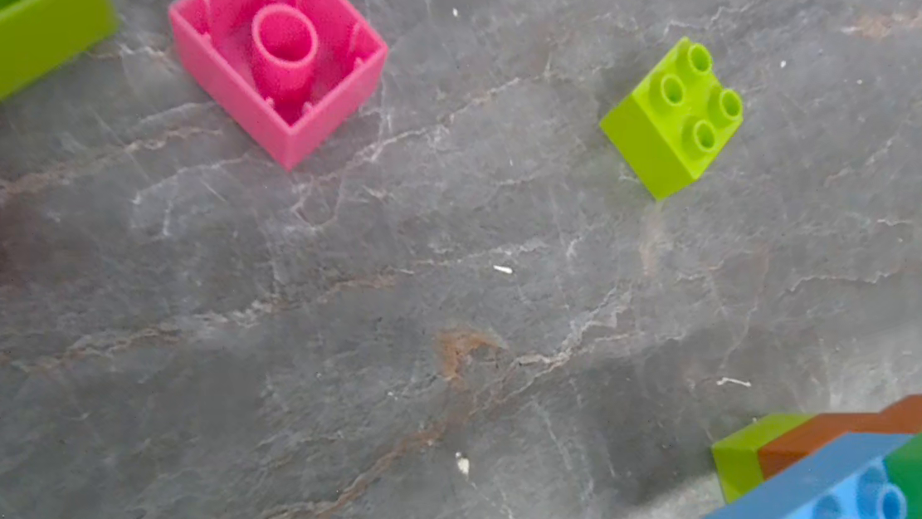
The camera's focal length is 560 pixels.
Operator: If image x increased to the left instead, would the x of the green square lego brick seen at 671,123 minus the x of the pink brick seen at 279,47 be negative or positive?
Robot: Negative.
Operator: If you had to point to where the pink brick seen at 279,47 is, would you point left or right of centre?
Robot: Left.
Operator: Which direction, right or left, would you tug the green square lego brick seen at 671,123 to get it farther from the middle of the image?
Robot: Right.
